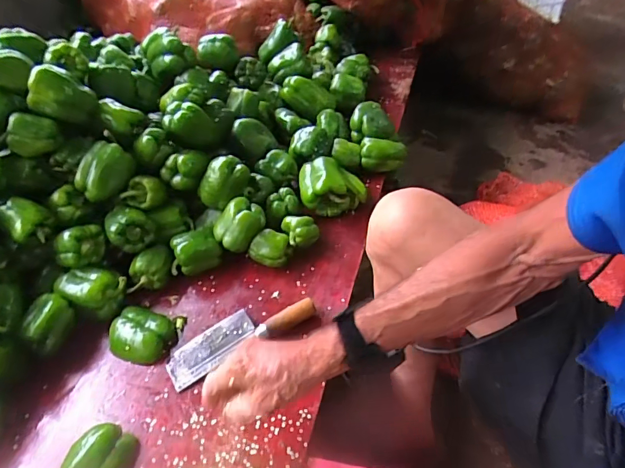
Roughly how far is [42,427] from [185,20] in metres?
0.914

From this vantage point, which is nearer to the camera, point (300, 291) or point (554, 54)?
point (300, 291)

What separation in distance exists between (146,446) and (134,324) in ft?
0.555

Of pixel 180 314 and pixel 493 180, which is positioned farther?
pixel 493 180

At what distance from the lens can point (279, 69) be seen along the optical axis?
998 millimetres

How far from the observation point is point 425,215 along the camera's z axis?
0.471 m

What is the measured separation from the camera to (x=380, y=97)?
1.099 metres

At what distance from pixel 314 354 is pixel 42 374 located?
1.380 ft

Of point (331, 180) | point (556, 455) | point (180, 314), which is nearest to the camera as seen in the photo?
point (556, 455)

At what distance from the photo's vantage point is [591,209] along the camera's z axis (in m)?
0.334

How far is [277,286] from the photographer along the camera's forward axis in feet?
2.234

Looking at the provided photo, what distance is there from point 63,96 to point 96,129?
0.067 m

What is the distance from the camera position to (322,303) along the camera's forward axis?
25.57 inches

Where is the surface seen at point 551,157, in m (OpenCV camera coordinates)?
(0.733, -0.235, 1.297)

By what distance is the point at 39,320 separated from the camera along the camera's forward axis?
1.951 feet

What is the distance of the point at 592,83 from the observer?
139.8cm

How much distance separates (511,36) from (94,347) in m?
1.535

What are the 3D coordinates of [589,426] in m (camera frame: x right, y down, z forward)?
(0.254, 0.177, 0.387)

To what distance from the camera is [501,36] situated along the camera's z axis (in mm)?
1415

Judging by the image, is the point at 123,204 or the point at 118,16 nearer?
the point at 123,204

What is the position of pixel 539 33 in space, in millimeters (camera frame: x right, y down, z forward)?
(725, -642, 1350)

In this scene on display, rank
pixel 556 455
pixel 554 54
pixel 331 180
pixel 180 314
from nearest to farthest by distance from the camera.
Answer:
pixel 556 455
pixel 180 314
pixel 331 180
pixel 554 54

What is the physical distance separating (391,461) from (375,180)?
1.683 feet
